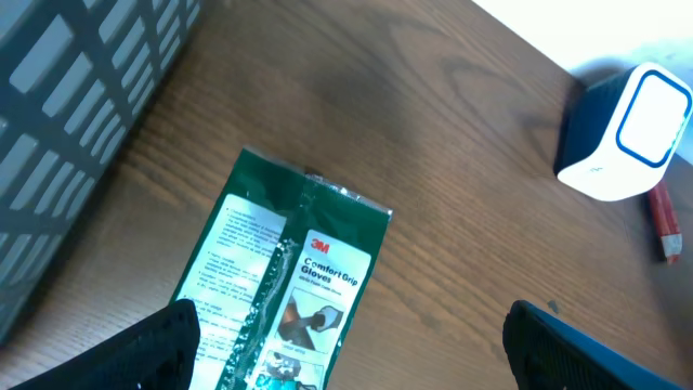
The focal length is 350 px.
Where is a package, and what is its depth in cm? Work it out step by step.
Pixel: (283, 261)
Opposite edges: (191, 256), (350, 320)
Apparent size = √((350 − 191)² + (320 − 256)²) = 171 px
True size ≈ 13.3 cm
Depth = focal length × true size ÷ apparent size = 350 × 13.3 ÷ 171 = 27.2 cm
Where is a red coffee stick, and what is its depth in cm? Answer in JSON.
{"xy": [665, 218], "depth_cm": 43.0}
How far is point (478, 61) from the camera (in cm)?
39.0
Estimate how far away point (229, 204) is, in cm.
27.1
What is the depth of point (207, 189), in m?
0.274
